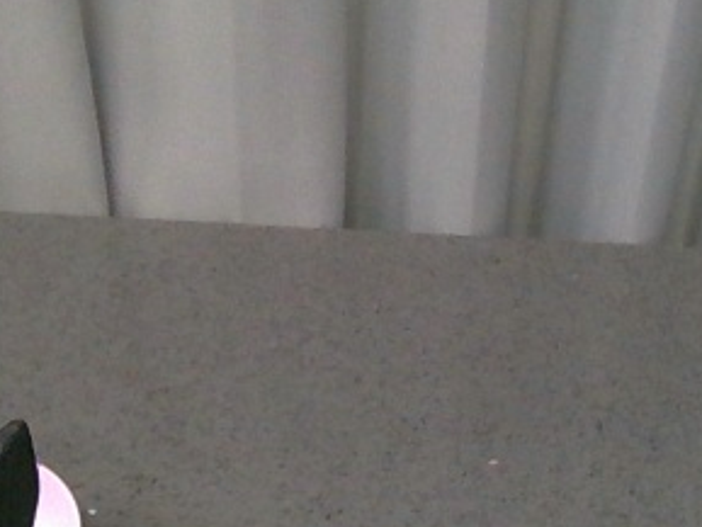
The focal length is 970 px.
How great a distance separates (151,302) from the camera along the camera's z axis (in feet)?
2.060

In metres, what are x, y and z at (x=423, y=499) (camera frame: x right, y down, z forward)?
(0.036, 0.118, 0.489)

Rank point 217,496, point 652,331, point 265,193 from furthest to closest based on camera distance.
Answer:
point 265,193, point 652,331, point 217,496

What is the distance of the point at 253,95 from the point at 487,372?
0.803 ft

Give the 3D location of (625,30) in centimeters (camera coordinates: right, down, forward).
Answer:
(18.4, -15.7, 64.7)

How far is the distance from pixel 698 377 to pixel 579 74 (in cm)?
23.5

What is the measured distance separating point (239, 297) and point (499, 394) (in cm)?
18.4

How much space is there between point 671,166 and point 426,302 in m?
0.213

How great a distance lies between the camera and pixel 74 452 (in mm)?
512

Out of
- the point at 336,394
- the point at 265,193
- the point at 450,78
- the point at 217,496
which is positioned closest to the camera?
the point at 217,496

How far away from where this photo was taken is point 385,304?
0.631 meters

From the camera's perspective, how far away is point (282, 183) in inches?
27.50

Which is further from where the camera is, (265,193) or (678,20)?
(265,193)

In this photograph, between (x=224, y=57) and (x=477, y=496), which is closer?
(x=477, y=496)

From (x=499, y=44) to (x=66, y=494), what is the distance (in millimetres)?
397

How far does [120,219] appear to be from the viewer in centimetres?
71.4

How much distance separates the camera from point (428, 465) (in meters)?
0.509

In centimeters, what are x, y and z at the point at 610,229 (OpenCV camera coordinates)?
(19.3, -2.6, 72.4)

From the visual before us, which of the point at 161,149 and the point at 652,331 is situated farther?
the point at 161,149

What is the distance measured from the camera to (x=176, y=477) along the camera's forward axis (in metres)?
0.498

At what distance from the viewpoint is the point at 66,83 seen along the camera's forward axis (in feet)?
2.168

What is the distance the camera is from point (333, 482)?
1.634ft

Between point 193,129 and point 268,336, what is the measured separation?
17.3 cm
